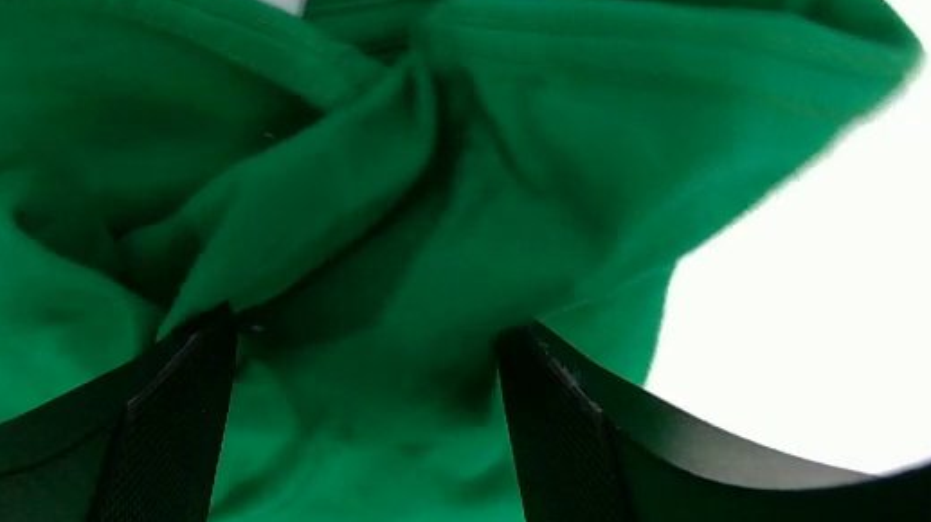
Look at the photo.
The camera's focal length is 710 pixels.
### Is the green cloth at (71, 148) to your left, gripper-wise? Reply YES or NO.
YES

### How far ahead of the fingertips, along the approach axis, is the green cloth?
1.1 centimeters

